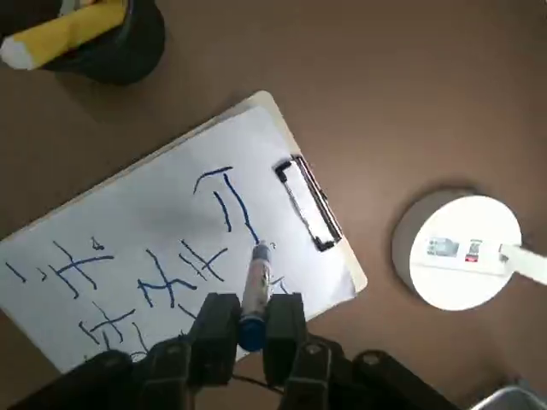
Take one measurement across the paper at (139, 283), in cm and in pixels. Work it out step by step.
Physical size ≈ 27.7 cm
Endpoints: (31, 338), (292, 206)
Size in pixels = sqrt((292 - 31)^2 + (338 - 206)^2) = 292 px
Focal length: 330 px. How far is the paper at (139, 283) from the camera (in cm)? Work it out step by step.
Depth = focal length * physical size / size in pixels = 330 * 27.7 / 292 = 31.3 cm
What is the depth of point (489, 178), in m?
0.337
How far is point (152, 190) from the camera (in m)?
0.293
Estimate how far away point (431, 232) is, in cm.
30.7
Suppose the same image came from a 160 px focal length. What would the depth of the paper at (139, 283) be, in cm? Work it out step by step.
Depth = focal length * physical size / size in pixels = 160 * 27.7 / 292 = 15.2 cm
